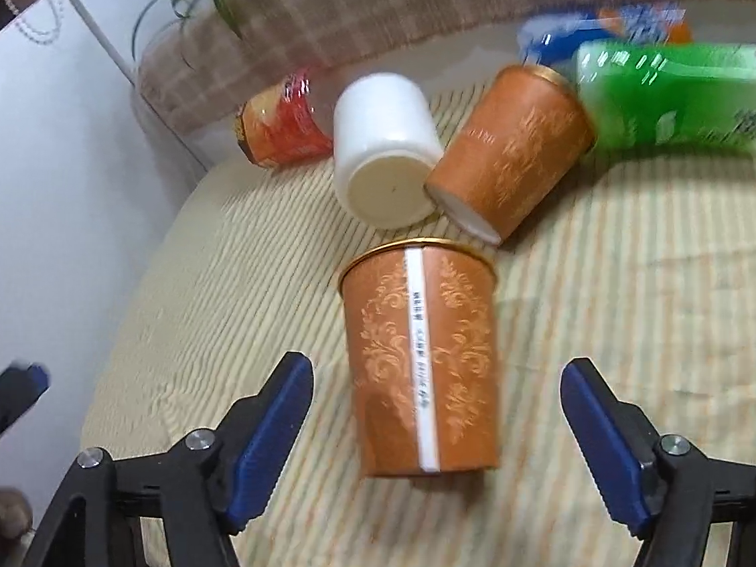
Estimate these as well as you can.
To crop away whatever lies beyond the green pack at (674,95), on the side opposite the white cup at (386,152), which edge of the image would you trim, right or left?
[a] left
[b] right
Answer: [b]
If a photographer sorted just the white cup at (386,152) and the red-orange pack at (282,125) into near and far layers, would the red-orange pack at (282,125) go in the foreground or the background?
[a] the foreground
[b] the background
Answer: [b]
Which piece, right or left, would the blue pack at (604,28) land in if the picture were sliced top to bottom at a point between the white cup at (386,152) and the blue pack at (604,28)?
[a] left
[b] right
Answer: [b]
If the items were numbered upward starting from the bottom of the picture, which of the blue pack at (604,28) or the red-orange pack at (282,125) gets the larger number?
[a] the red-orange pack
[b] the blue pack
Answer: [b]
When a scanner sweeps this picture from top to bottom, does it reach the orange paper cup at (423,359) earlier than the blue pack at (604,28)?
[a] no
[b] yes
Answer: [a]
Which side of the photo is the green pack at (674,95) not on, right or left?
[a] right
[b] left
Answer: [b]
